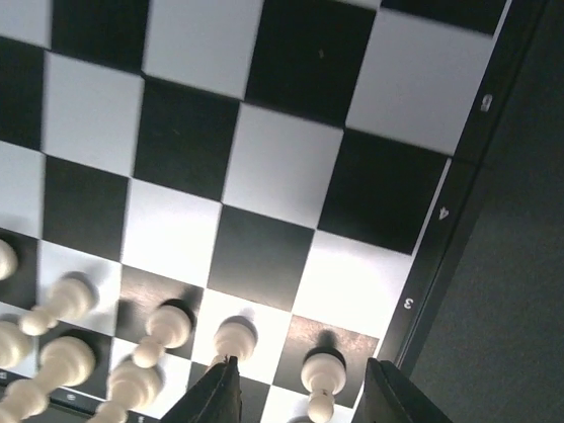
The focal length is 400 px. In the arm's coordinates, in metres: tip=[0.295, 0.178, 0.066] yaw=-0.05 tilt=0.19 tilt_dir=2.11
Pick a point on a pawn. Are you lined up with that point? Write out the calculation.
Pawn: at (322, 371)
Going straight down, the gripper lands at: (314, 306)
Error right in the picture ≈ 0.003 m
Error up in the picture ≈ -0.024 m
Picture right, in the arm's axes = (cos(yaw), sin(yaw)) = (cos(-0.05), sin(-0.05)) = (0.999, -0.050)
Picture up, in the arm's axes = (-sin(yaw), cos(yaw)) = (0.050, 0.999)
Move = error right × picture right + error up × picture up = 0.003 × (0.999, -0.050) + (-0.024) × (0.050, 0.999) = (0.002, -0.024) m
Target = tip + move = (0.295, 0.178) + (0.002, -0.024) = (0.297, 0.154) m
Length of the move = √(0.002² + (-0.024)²) = 0.024 m
Lined up (within 0.02 m)? 0.024 ≥ 0.02, so no
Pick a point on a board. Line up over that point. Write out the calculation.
Board: at (259, 161)
Going straight down, the gripper lands at: (314, 306)
Error right in the picture ≈ -0.017 m
Error up in the picture ≈ 0.048 m
Picture right, in the arm's axes = (cos(yaw), sin(yaw)) = (cos(-0.05), sin(-0.05)) = (0.999, -0.050)
Picture up, in the arm's axes = (-sin(yaw), cos(yaw)) = (0.050, 0.999)
Move = error right × picture right + error up × picture up = -0.017 × (0.999, -0.050) + 0.048 × (0.050, 0.999) = (-0.015, 0.049) m
Target = tip + move = (0.295, 0.178) + (-0.015, 0.049) = (0.280, 0.227) m
Length of the move = √((-0.015)² + 0.049²) = 0.051 m
Lined up before moving (within 0.02 m)? 0.051 ≥ 0.02, so no
